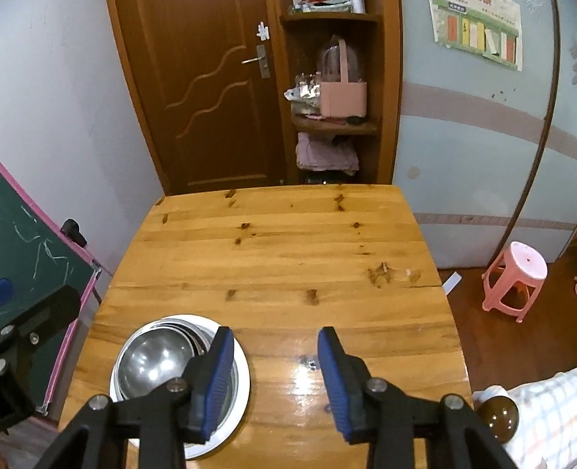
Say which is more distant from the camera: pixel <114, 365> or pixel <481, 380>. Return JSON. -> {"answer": "pixel <481, 380>"}
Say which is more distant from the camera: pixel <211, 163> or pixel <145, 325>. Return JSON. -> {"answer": "pixel <211, 163>"}
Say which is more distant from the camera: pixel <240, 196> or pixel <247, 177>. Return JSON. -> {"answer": "pixel <247, 177>"}
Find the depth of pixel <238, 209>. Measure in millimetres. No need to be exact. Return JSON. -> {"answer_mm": 618}
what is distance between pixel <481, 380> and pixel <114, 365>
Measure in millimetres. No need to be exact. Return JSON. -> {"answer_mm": 1273}
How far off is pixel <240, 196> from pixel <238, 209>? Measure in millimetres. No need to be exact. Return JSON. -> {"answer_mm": 55}
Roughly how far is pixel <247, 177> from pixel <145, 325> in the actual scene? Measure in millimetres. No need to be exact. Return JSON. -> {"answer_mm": 1402}
